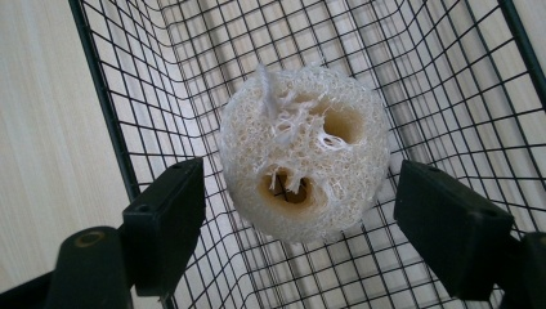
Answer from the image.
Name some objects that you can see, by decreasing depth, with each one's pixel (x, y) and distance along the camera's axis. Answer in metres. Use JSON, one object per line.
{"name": "black wire basket", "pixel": [461, 83], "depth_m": 0.165}
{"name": "beige loofah sponge", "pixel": [304, 152], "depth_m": 0.095}

